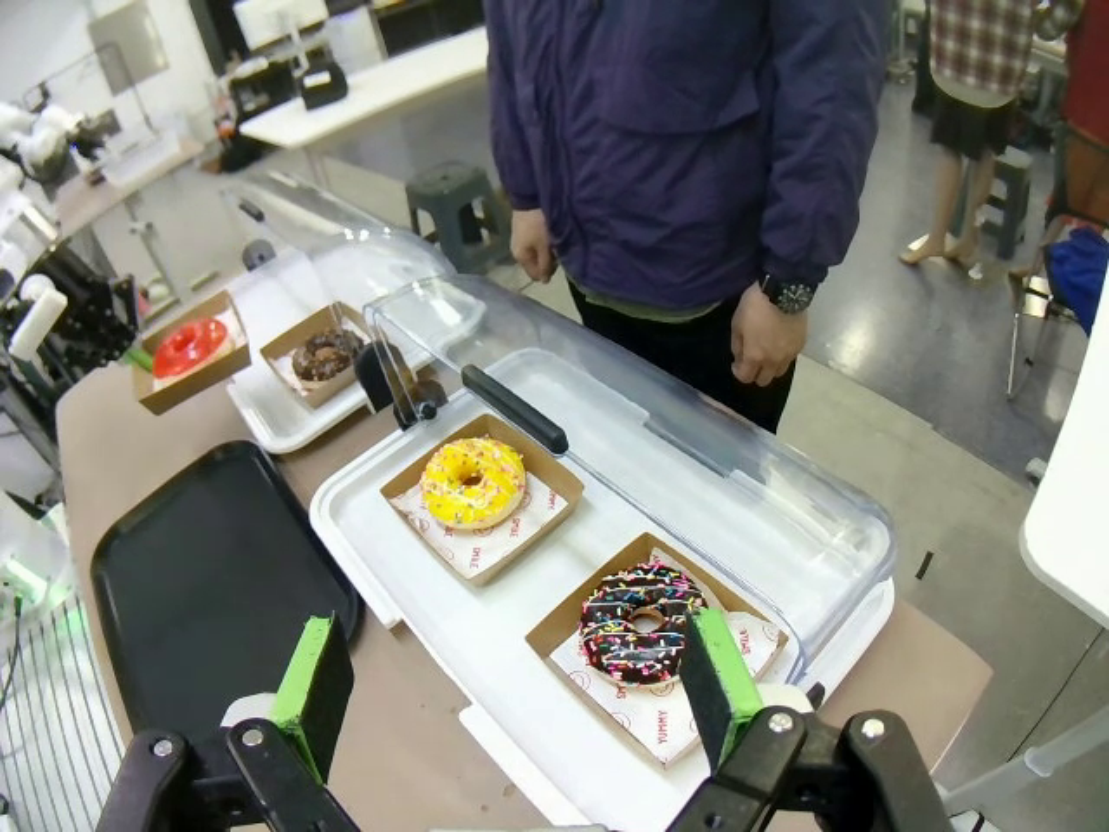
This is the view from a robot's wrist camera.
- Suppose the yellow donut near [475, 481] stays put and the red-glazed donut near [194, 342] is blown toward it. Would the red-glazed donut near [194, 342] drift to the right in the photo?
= yes
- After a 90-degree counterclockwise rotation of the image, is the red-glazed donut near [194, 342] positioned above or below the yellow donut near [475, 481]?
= below
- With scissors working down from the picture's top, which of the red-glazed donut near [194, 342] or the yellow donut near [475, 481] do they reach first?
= the red-glazed donut
